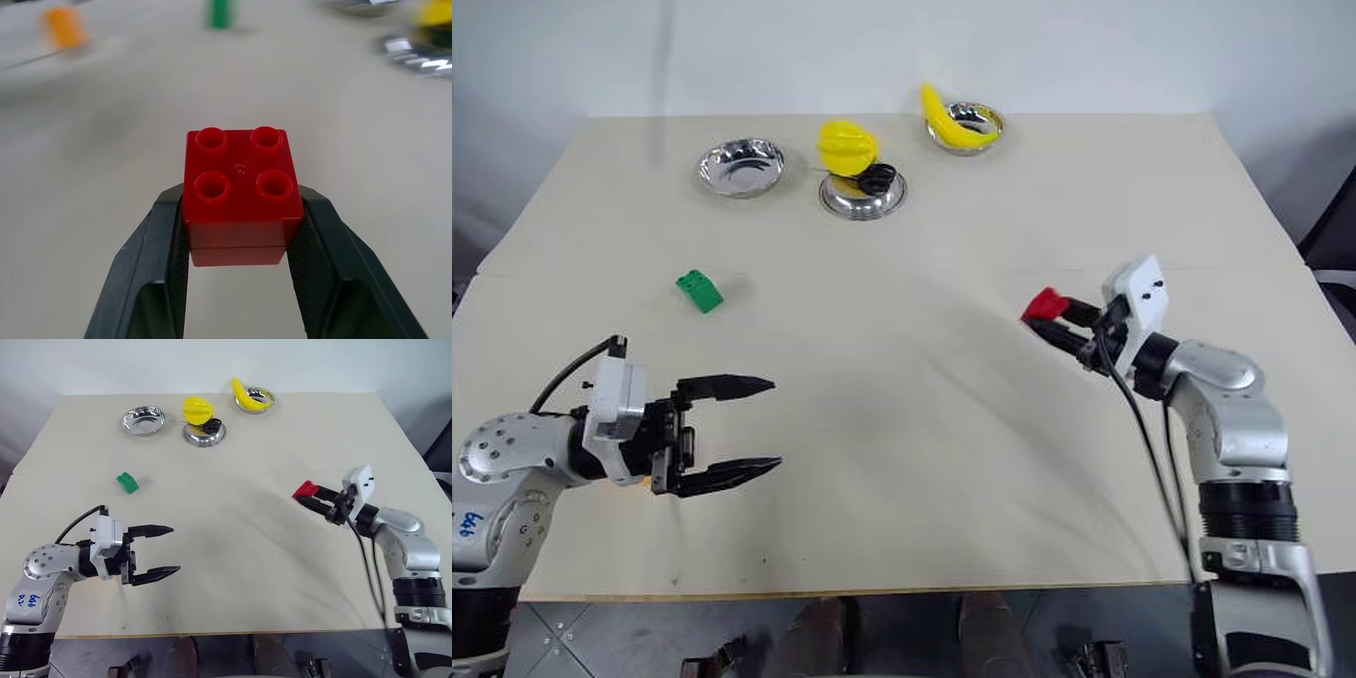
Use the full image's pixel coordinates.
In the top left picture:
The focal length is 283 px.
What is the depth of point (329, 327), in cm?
6.3
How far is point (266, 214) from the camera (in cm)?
7.2
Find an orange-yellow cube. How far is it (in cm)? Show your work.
Position in the image: (63, 27)
Endpoints: (48, 35), (81, 21)
Size in the image = sqrt((81 - 48)**2 + (35 - 21)**2) = 36 px
Actual size ~ 4.8 cm
Distance = focal length * actual size / size in the image = 283 * 4.8 / 36 = 37.7 cm
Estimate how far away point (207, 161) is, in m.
0.081
